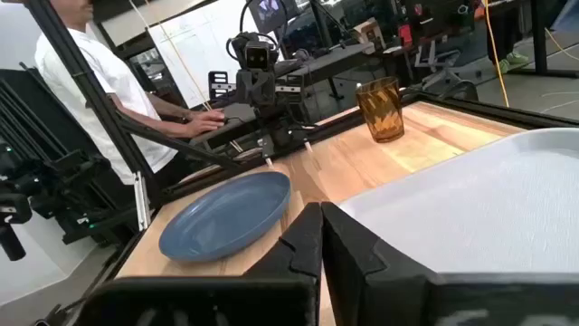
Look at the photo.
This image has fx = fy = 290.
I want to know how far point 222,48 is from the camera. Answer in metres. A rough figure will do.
3.01 metres
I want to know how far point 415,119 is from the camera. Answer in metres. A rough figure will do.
0.65 metres
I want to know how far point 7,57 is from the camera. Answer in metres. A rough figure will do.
2.48 metres
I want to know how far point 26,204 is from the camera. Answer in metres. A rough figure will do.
0.65 metres
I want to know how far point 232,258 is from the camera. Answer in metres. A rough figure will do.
0.43 metres
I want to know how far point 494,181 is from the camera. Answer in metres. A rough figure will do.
0.36 metres
